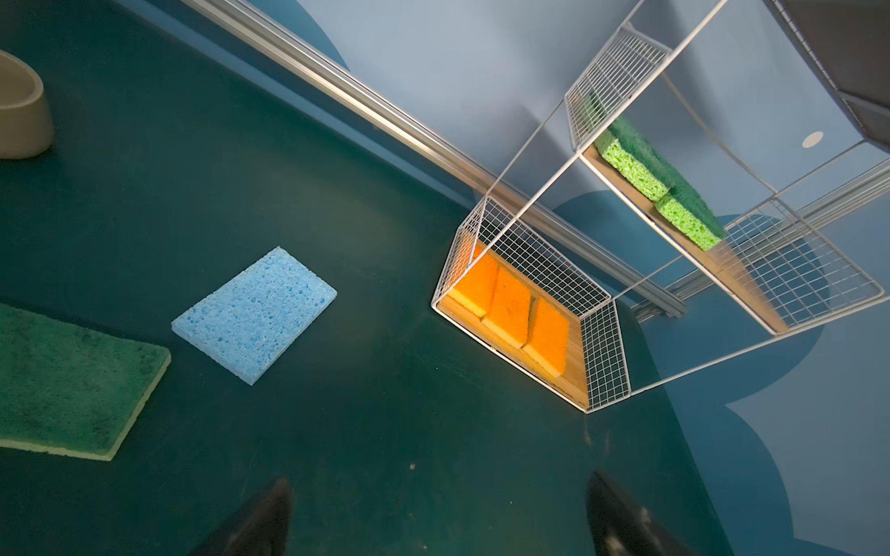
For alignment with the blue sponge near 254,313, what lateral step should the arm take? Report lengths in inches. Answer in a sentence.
Lining my fingers up with the blue sponge near 254,313 takes a sideways move of 6.4 inches to the left.
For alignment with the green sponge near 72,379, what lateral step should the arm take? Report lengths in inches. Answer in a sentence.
Lining my fingers up with the green sponge near 72,379 takes a sideways move of 9.1 inches to the left.
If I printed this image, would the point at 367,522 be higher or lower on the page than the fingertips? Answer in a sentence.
In the image, the point at 367,522 appears lower than the fingertips.
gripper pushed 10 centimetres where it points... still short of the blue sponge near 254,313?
yes
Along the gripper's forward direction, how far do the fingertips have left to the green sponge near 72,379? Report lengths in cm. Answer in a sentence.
In the pointing direction, the distance still to close between the jaws and the green sponge near 72,379 is 8.8 centimetres.
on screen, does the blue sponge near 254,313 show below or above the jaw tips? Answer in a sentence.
The blue sponge near 254,313 appears above the jaw tips in the 2D image.
